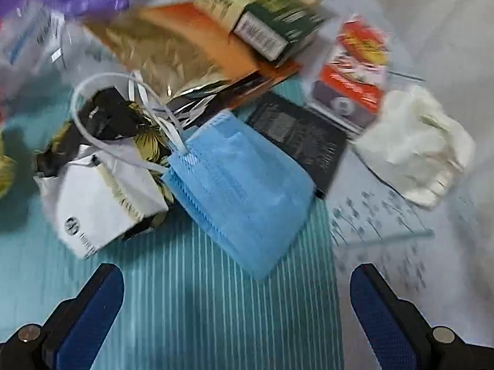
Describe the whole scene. A cluttered group of litter-like items, including crumpled wrappers, a face mask and a white wad, lies on a surface that is part ribbed teal and part pale. Two dark gripper fingers reach in from the bottom corners.
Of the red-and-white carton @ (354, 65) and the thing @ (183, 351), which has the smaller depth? the thing @ (183, 351)
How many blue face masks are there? Just one
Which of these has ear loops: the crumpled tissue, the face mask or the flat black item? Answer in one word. Mask
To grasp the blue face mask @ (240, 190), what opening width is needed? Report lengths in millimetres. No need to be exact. 59 mm
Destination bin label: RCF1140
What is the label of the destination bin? The destination bin is labelled RCF1140.
